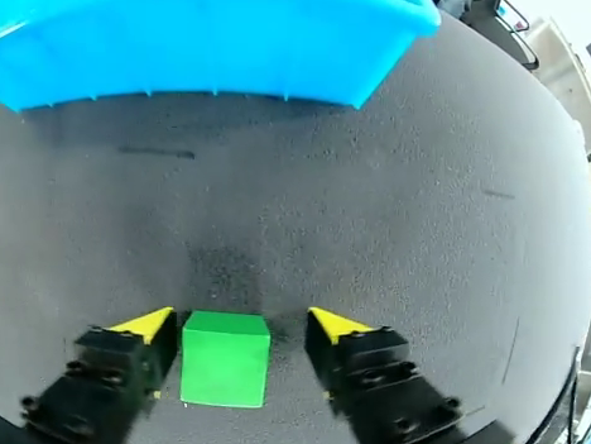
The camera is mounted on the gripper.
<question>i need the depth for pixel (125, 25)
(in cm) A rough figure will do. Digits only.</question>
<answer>6</answer>
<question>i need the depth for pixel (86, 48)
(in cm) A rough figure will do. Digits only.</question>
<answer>6</answer>
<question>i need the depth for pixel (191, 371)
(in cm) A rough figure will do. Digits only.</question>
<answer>7</answer>
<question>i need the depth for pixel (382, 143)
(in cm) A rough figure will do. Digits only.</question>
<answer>12</answer>
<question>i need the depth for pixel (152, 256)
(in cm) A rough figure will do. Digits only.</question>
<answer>10</answer>
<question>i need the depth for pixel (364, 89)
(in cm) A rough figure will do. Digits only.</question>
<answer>11</answer>
